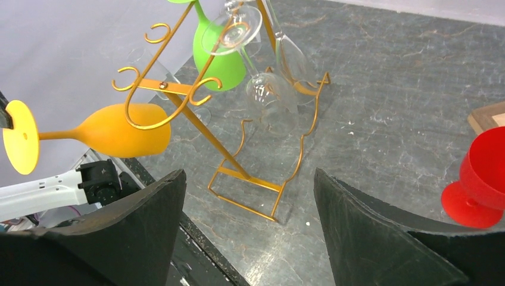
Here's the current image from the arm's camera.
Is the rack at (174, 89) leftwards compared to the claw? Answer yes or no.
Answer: Yes
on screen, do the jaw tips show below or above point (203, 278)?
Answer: Above
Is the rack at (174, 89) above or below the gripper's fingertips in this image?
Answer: Above
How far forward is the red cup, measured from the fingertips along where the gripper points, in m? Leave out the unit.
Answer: 0.062
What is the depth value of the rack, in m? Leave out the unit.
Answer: 0.263
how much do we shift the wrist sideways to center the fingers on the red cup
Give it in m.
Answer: 0.264 right
